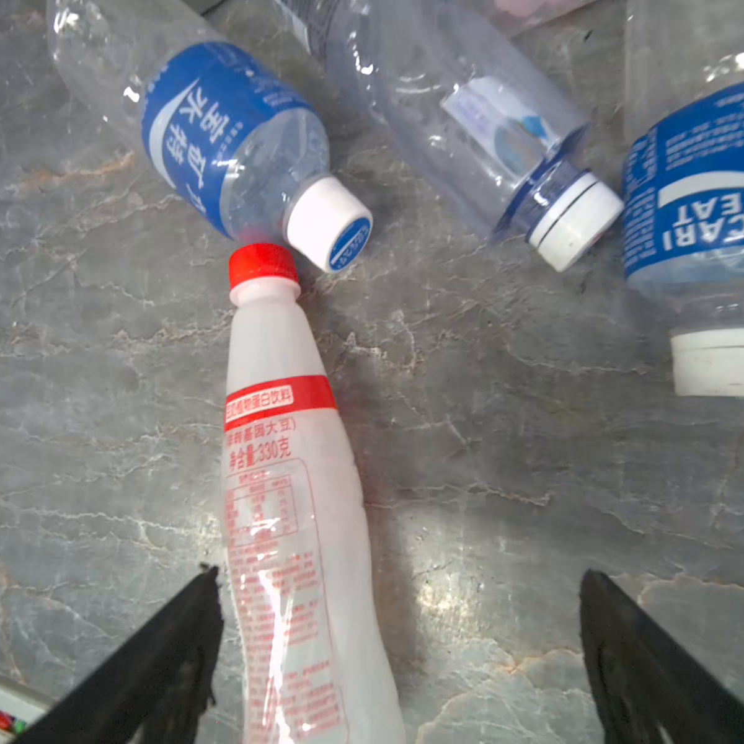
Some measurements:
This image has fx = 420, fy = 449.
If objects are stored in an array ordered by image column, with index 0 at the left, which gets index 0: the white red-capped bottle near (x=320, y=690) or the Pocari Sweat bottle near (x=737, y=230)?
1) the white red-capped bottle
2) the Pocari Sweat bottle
1
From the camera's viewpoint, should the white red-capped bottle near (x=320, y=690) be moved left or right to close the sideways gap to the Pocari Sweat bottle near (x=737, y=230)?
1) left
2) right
2
